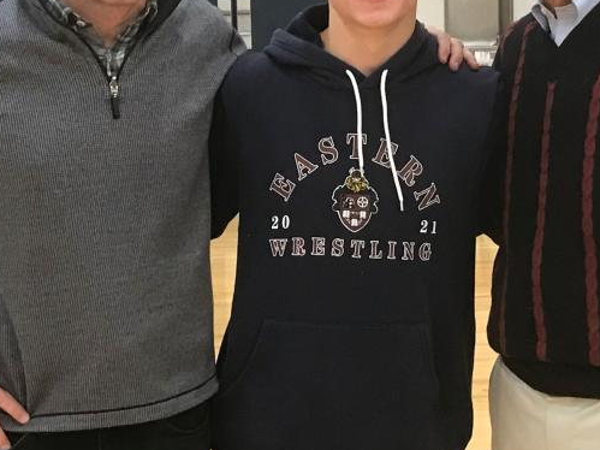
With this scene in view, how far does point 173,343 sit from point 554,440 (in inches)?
23.7

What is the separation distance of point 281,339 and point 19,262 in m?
0.41

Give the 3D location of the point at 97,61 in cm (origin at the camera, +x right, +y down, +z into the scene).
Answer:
(-31, -25, 182)

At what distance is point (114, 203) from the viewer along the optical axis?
5.88 ft

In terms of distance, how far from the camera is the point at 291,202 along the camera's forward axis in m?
1.86

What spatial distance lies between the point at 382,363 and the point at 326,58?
0.48 m

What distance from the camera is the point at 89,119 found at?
1790 millimetres

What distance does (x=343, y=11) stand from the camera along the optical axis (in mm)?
1857

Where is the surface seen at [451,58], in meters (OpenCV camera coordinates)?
(0.24, -0.27, 1.92)

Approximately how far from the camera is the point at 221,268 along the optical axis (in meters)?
6.51

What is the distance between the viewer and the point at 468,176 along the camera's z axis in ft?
6.15

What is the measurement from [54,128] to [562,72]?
2.52 ft

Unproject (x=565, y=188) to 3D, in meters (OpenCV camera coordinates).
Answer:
(0.40, -0.06, 1.81)

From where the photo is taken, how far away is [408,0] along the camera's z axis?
1.84 metres

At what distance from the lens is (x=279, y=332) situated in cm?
185

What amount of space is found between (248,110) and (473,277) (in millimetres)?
453

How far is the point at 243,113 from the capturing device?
189 centimetres

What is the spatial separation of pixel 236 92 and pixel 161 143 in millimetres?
162
